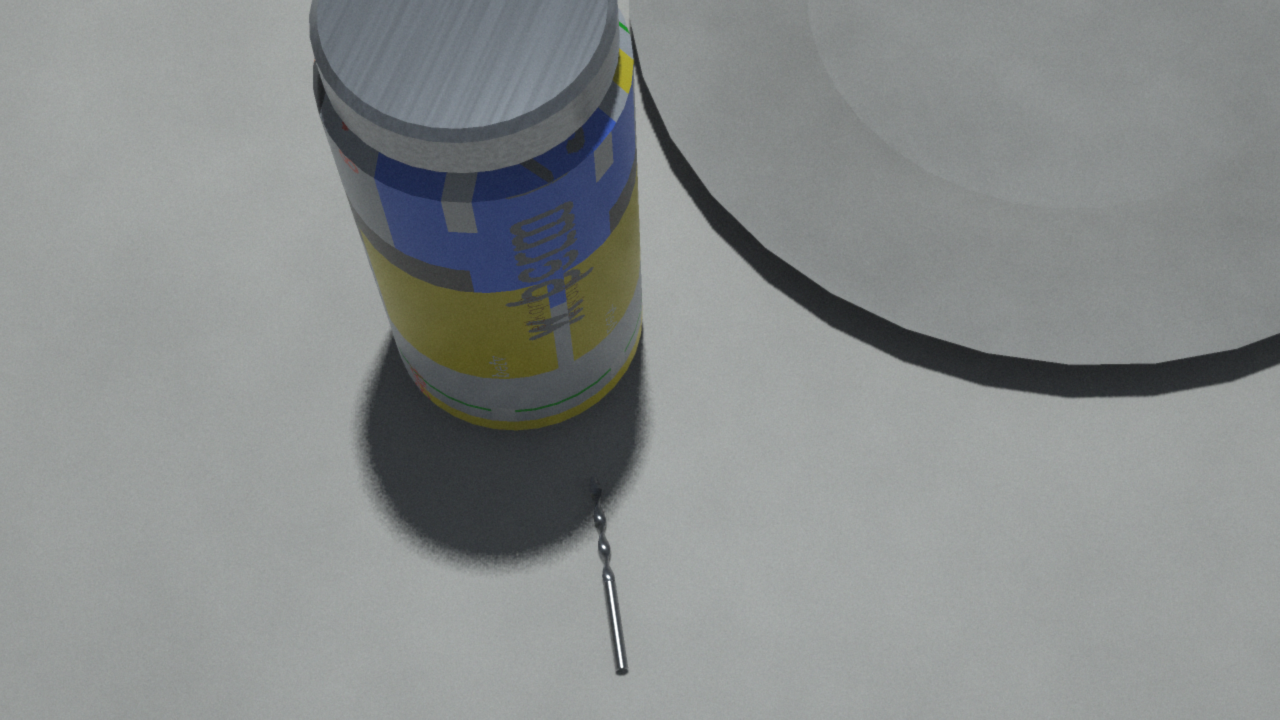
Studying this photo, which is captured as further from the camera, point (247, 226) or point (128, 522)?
point (247, 226)

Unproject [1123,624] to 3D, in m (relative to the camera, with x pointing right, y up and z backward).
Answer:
(0.123, -0.067, -0.431)

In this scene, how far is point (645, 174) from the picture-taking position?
49.0cm

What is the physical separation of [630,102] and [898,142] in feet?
0.494

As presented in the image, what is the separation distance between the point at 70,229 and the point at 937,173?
0.249 m

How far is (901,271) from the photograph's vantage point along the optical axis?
1.513 ft

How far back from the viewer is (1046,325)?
0.453m

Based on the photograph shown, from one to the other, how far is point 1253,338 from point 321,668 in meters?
0.258

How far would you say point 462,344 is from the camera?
1.331ft

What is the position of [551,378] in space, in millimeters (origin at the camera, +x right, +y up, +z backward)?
(-22, -5, -425)

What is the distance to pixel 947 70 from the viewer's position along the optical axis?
0.499 m

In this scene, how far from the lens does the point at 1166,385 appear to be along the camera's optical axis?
45.9 centimetres

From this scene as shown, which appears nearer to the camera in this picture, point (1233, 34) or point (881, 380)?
point (881, 380)

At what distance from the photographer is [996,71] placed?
0.499 meters

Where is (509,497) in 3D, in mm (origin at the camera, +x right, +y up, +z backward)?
(-34, -36, -449)

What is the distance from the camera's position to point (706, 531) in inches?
17.46

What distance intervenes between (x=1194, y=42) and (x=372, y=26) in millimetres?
273

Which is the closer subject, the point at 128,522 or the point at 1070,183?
the point at 128,522

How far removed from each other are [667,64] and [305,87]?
10.9 centimetres

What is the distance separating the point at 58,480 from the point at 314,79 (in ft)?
0.520

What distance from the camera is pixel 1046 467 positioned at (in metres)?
0.449
